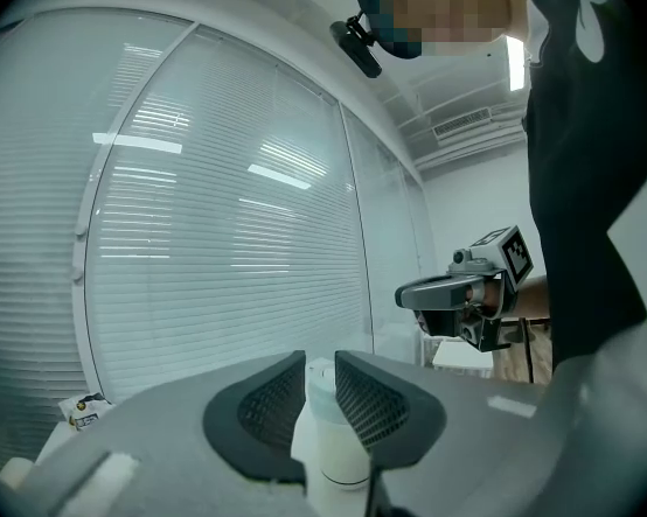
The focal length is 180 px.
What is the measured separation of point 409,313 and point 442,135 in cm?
240.9

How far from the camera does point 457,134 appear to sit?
1857mm

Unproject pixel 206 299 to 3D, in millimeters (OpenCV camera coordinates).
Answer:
(-313, 107, 409)

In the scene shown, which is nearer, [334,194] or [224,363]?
[224,363]

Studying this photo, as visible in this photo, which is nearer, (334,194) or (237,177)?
(237,177)

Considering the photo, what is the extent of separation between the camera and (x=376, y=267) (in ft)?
3.42

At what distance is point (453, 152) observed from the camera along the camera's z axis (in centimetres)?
207.8

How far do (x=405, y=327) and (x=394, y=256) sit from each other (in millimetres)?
586

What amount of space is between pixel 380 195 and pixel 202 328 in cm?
132.1

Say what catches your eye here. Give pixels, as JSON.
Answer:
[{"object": "bottle", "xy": [332, 446]}]

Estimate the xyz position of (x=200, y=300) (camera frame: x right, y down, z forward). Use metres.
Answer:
(-0.323, 0.108, 0.397)

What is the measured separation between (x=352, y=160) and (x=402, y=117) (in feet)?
7.02

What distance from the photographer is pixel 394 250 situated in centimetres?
127.6

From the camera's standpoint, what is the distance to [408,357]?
4.233 ft

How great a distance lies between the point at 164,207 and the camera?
1.163 ft

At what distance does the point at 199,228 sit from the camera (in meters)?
0.42

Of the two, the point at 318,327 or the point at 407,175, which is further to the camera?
the point at 407,175

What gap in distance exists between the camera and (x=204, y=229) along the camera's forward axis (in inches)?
17.02
